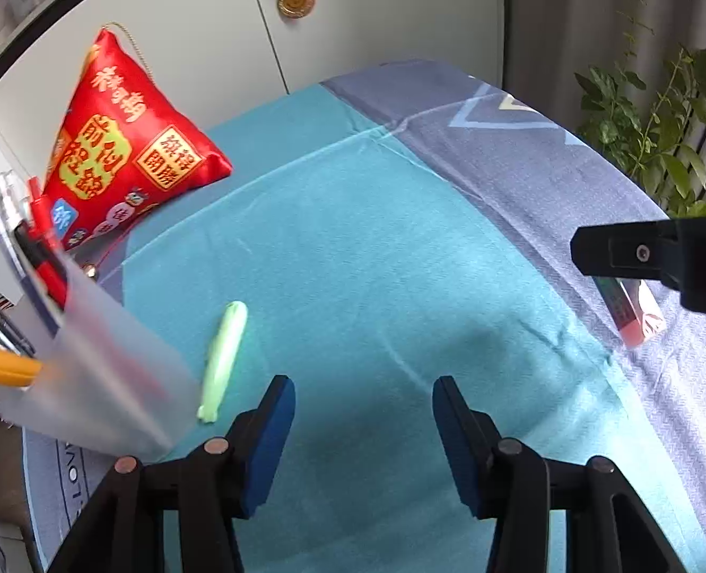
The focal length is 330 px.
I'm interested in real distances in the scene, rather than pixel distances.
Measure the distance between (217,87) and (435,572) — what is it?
2.150 ft

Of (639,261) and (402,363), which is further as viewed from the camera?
(402,363)

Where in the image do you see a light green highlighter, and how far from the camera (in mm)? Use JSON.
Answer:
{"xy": [223, 360], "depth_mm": 157}

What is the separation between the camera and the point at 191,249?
0.220 meters

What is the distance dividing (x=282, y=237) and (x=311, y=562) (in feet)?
0.605

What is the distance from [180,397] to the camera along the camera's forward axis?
142mm

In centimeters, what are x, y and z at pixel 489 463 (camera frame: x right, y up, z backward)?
(3.4, -4.4, -6.8)

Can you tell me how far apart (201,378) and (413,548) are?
0.137 metres

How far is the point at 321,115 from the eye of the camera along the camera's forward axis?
11.71 inches

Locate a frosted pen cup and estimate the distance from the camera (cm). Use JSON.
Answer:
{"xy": [103, 374], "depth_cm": 9.4}

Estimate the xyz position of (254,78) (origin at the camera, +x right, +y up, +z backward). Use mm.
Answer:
(-180, 374, -479)

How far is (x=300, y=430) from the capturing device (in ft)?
0.451

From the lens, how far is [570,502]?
56mm

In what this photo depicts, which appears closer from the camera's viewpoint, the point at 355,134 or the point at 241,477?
the point at 241,477

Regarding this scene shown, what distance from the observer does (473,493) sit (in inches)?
2.51

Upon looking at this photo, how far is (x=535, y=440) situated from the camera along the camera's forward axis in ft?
0.368

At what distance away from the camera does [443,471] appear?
0.115 metres

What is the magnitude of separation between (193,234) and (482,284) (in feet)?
0.677

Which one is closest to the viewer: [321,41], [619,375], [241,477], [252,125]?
[241,477]

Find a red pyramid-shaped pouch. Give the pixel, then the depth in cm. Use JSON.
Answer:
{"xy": [119, 166], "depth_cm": 19.9}
